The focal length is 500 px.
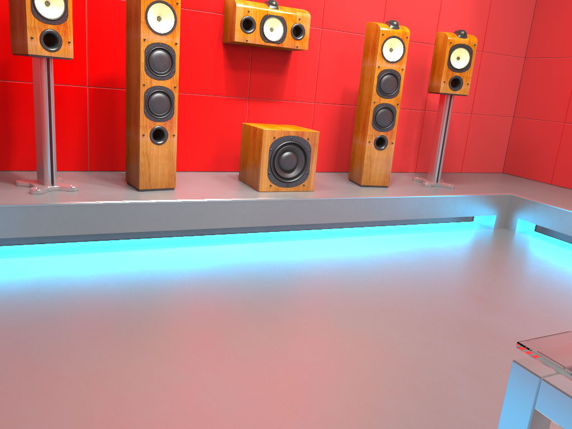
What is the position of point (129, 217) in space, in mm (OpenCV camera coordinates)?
(-758, 12, 2397)

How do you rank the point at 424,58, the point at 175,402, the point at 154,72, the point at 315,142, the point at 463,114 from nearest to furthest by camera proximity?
the point at 175,402 → the point at 154,72 → the point at 315,142 → the point at 424,58 → the point at 463,114

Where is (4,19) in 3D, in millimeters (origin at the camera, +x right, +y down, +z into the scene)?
(-1497, -1034, 2631)

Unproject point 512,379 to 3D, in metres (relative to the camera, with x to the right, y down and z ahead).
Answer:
(0.17, 0.12, 0.37)

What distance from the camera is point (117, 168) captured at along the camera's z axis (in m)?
3.08

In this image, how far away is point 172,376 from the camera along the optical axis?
146cm

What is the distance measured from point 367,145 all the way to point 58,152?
189 cm

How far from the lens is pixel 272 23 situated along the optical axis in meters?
3.03

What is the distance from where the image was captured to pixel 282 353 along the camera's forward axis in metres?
1.64

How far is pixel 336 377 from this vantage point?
153cm

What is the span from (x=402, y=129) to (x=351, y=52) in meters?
0.76

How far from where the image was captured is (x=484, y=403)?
1.46 m

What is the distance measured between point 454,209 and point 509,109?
5.23 ft

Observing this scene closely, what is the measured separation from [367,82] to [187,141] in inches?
48.1

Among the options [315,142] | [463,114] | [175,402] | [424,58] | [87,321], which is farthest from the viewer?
[463,114]

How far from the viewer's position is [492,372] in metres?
1.64

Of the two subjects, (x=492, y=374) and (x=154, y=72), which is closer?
(x=492, y=374)

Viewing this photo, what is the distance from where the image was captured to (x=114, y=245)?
8.24ft

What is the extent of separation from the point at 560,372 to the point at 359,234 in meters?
2.75

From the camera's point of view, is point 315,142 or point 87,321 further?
point 315,142

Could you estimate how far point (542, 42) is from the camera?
410 cm

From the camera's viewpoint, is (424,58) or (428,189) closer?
(428,189)

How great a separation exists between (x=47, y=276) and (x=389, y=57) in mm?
2292
